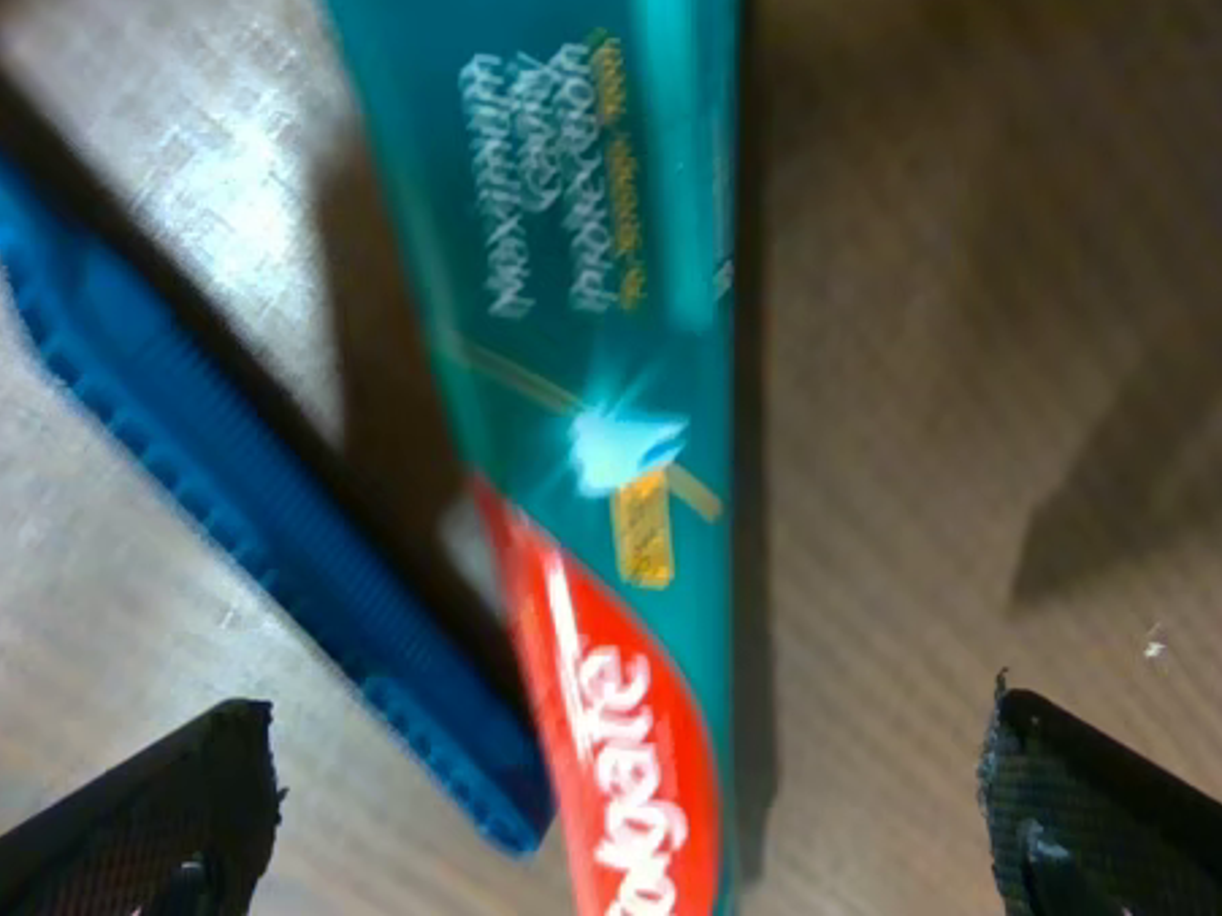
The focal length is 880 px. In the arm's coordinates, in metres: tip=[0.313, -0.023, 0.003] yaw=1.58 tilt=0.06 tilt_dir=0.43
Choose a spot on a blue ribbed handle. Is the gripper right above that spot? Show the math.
Blue ribbed handle: pixel (120, 350)
Spot straight below the gripper: (602, 741)
Error right in the image ≈ -0.046 m
Error up in the image ≈ 0.041 m
Image right, in the arm's axes = (cos(yaw), sin(yaw)) = (cos(1.58), sin(1.58)) = (-0.009, 1.000)
Image up, in the arm's axes = (-sin(yaw), cos(yaw)) = (-1.000, -0.009)
Move = error right · image right + error up · image up = -0.046 · (-0.009, 1.000) + 0.041 · (-1.000, -0.009) = (-0.041, -0.046) m
New position = tip + move = (0.313, -0.023) + (-0.041, -0.046) = (0.272, -0.069) m
Distance to move = √((-0.041)² + (-0.046)²) = 0.062 m
Lined up (within 0.02 m)? 0.062 ≥ 0.02, so no
